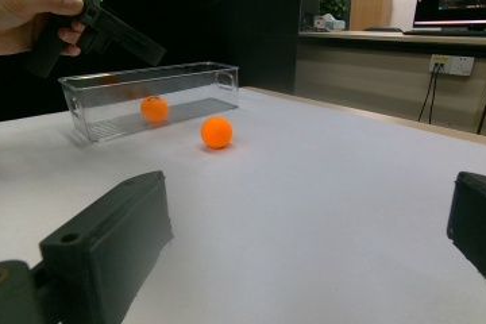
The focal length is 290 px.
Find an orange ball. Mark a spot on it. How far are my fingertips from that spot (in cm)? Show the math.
Where the fingertips would meet: at (303, 178), depth ≈ 11.2 cm
Orange ball: at (216, 127), depth ≈ 35.7 cm
Forward = object depth − fingertip depth = 35.7 − 11.2 = 24.5 cm
Right of the fingertips ≈ -8.6 cm
Down from the fingertips ≈ -4.8 cm
Straight-line distance = √(forward² + right² + down²) = √(24.5² + (-8.6)² + (-4.8)²) = 26.4 cm
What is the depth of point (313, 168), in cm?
32.3
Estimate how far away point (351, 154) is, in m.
0.354
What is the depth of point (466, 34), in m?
1.360
